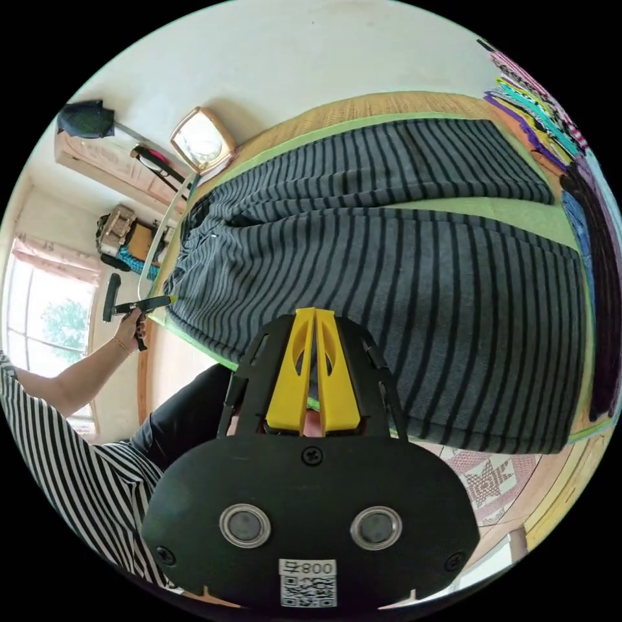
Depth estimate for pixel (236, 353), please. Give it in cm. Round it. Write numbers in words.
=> twenty-seven centimetres
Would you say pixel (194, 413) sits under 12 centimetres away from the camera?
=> nope
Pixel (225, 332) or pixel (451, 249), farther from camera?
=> pixel (225, 332)
